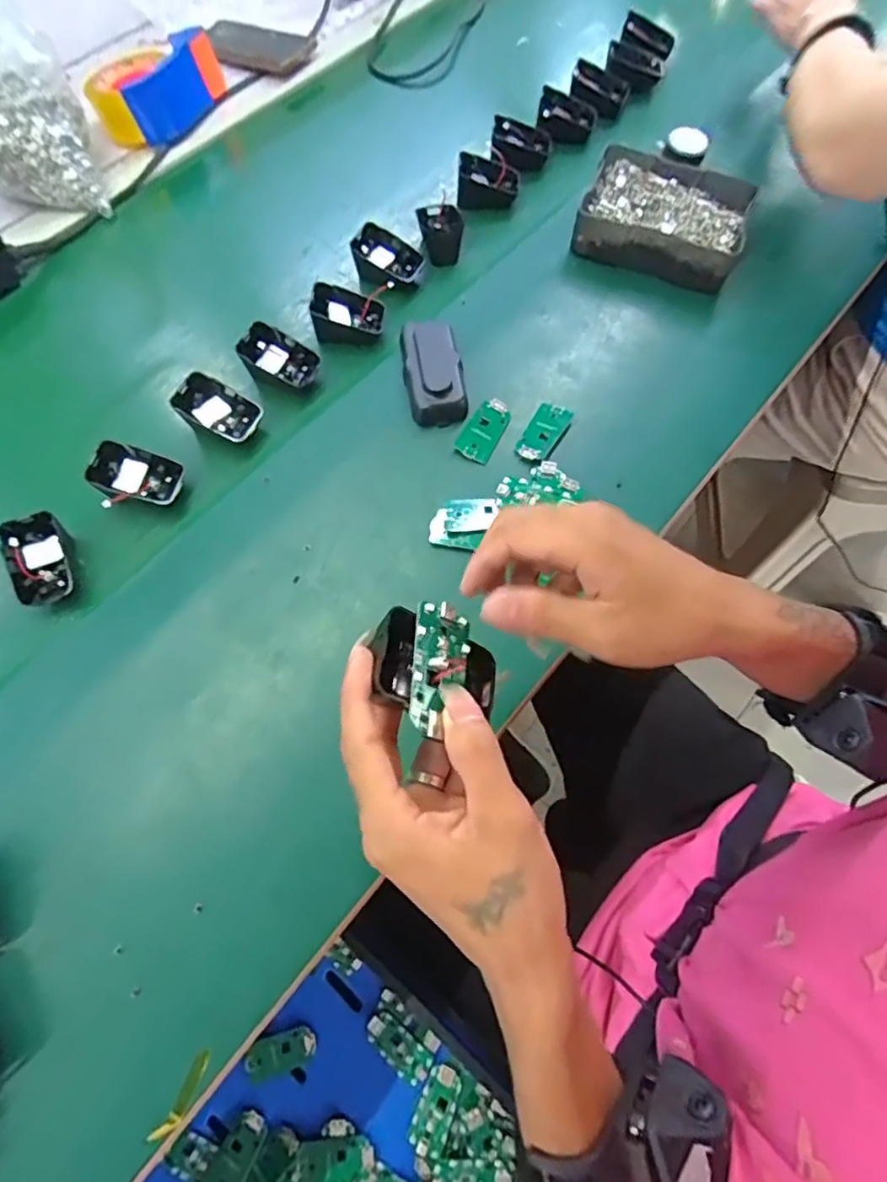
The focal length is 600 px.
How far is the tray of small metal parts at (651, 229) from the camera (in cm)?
61.1
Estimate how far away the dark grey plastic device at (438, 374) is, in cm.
53.5
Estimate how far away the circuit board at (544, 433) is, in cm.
52.4
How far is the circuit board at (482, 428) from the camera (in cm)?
52.4
